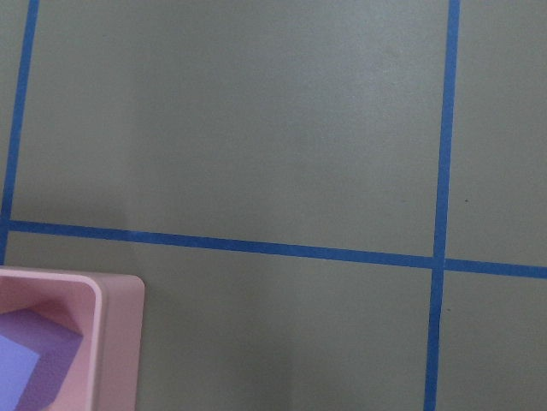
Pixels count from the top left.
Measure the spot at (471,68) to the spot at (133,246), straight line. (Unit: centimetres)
34.7
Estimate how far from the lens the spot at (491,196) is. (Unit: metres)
0.348
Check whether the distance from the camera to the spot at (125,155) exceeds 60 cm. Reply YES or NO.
NO
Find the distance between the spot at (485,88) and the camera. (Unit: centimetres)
35.6
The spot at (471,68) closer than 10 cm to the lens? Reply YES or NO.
NO
